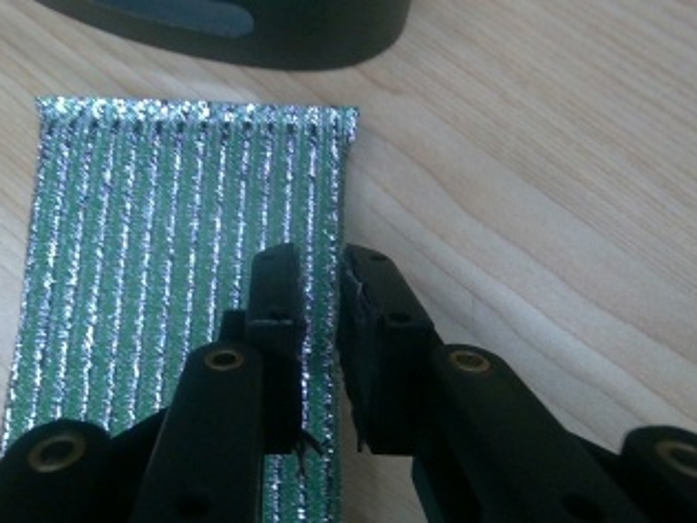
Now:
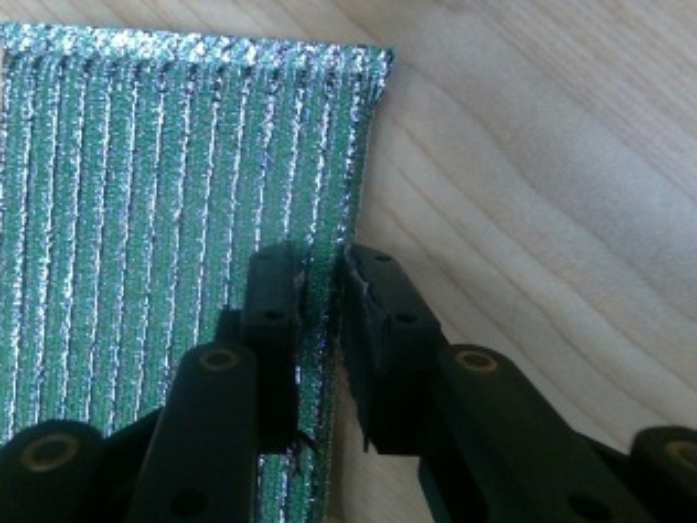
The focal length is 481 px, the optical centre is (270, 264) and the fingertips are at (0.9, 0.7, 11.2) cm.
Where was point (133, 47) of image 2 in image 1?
[152, 111]
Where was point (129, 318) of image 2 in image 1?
[148, 330]
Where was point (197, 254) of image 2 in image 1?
[210, 269]
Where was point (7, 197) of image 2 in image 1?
[40, 229]
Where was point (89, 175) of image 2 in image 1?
[115, 208]
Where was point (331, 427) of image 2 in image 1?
[335, 429]
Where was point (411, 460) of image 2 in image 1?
[404, 460]
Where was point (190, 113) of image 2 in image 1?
[202, 156]
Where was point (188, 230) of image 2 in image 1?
[202, 249]
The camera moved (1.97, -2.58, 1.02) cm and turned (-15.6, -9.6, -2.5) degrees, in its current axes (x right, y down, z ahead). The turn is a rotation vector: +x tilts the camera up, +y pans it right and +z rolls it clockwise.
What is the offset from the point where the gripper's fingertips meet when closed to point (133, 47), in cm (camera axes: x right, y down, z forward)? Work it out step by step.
Match in image 1: (152, 111)
Lens distortion: small
Corrected for the turn = (152, 111) rotated by (15.6, 9.6, 2.5) degrees = (236, -49)
Parallax in x = 236 - 133 = 103 px
Pixels from centre = 236 - 270 = -34 px
Depth = (focal length * move right - pixels from centre * move ahead) / parallax = (481 * 1.97 - (-34) * 1.02) / 103 = (947.57 - (-34.68)) / 103 = 982.25 / 103 = 9.5 cm
Right of the camera = (x - centre x) * depth / focal length = (133 - 270) * 9.5 / 481 = -2.7 cm
Down from the camera = (y - centre y) * depth / focal length = (47 - 264) * 9.5 / 481 = -4.3 cm
From the fingertips = (right, down, depth) - fingertips = (-2.7, -4.3, 9.5) - (0.9, 0.7, 11.2) = (-3.6, -5.0, -1.7) cm
Would the fingertips close on that exact spot? no
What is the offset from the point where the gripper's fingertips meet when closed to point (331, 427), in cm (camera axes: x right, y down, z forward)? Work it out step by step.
Match in image 1: (335, 429)
Lens distortion: small
Corrected for the turn = (335, 429) rotated by (15.6, 9.6, 2.5) degrees = (410, 299)
Parallax in y = 299 - 427 = -128 px
Pixels from centre = 299 - 264 = 35 px
Depth = (focal length * move down - pixels from centre * move ahead) / parallax = (481 * (-2.58) - 35 * 1.02) / (-128) = (-1240.98 - 35.7) / (-128) = -1276.68 / (-128) = 10.0 cm
Right of the camera = (x - centre x) * depth / focal length = (331 - 270) * 10.0 / 481 = 1.3 cm
Down from the camera = (y - centre y) * depth / focal length = (427 - 264) * 10.0 / 481 = 3.4 cm
From the fingertips = (right, down, depth) - fingertips = (1.3, 3.4, 10.0) - (0.9, 0.7, 11.2) = (0.4, 2.7, -1.2) cm
Would the fingertips close on that exact spot? no
